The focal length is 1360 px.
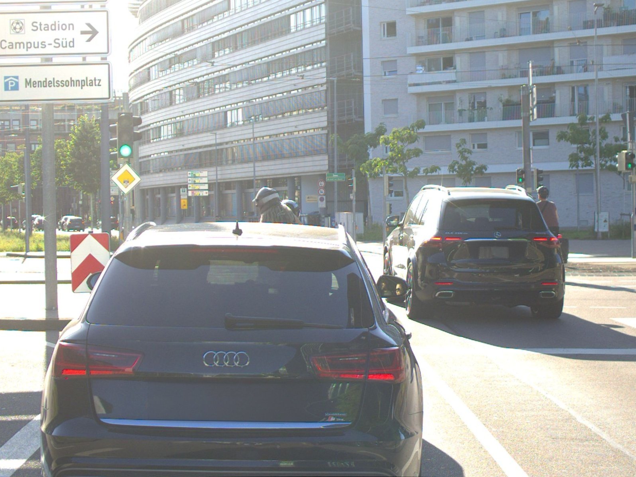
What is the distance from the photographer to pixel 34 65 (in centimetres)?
1849

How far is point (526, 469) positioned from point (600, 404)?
2725 millimetres

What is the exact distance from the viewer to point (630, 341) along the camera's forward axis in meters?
15.7

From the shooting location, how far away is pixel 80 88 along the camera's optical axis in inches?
727

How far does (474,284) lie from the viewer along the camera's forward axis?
1684 centimetres

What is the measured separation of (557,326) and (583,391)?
236 inches

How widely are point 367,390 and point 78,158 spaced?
220 ft

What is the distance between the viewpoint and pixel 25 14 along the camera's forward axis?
18448 mm

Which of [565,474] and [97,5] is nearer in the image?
[565,474]

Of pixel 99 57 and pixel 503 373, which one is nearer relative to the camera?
pixel 503 373

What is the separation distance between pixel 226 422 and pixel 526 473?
2.62 m

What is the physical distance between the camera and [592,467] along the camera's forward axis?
826cm

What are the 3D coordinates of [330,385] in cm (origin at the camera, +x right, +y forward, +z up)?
(6, 594, -64)

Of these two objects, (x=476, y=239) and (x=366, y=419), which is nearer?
(x=366, y=419)

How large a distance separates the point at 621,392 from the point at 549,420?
4.87ft

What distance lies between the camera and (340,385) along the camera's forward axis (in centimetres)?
594

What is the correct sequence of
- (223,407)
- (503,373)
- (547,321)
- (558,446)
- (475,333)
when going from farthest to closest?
(547,321), (475,333), (503,373), (558,446), (223,407)

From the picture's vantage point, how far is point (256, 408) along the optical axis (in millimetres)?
5959

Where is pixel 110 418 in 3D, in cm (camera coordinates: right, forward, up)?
(-90, 589, -77)

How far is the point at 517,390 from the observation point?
11559 millimetres

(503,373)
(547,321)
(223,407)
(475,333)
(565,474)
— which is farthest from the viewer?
(547,321)

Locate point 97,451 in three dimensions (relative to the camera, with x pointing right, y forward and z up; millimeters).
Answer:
(-957, 5909, -918)

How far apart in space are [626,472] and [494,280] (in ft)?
29.0
